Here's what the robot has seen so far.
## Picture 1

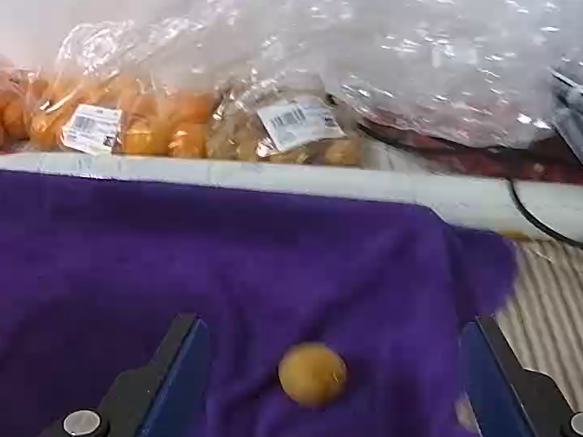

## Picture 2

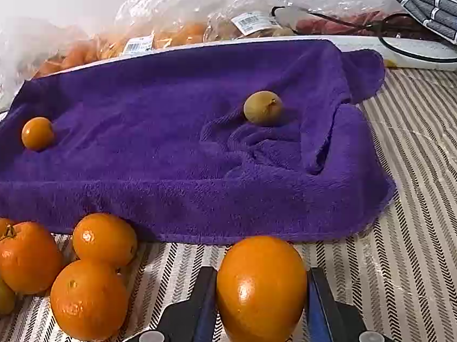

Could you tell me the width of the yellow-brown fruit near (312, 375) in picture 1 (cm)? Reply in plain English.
The physical width of the yellow-brown fruit near (312, 375) in picture 1 comes out to 2.9cm.
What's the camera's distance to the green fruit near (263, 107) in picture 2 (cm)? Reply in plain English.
Relative to the camera, the green fruit near (263, 107) in picture 2 sits at a depth of 22.9cm.
